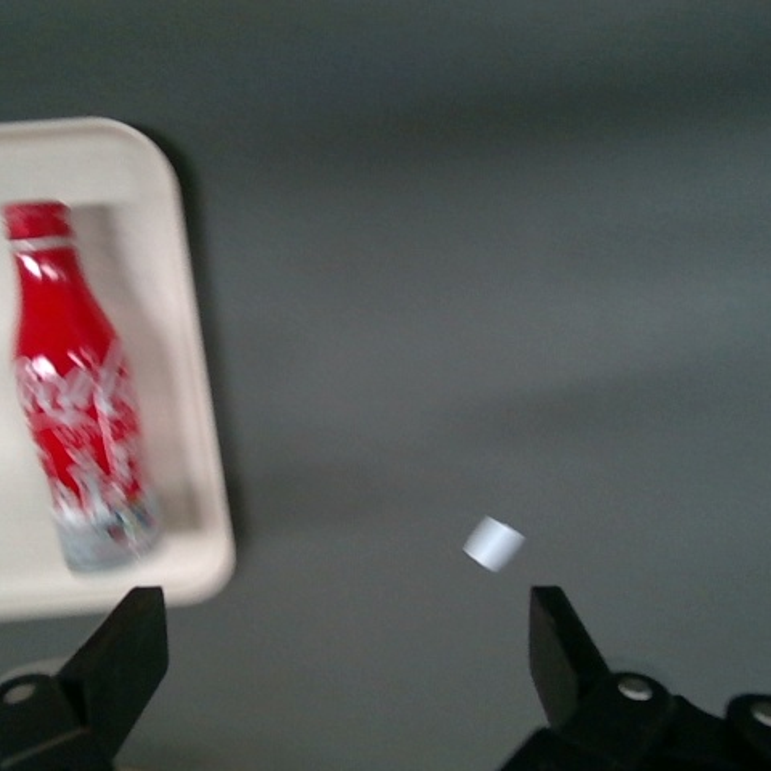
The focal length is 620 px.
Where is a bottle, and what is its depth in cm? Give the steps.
Location: (74, 386)
Opposite edges: (33, 202), (113, 564)
Size in pixels = sqrt((113 - 33)^2 + (564 - 202)^2) = 371 px
Physical size ≈ 18.4 cm
Distance from the camera = focal length * physical size / size in pixels = 620 * 18.4 / 371 = 30.7 cm
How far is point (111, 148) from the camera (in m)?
0.307
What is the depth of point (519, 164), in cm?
32.2
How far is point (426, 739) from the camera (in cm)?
41.6
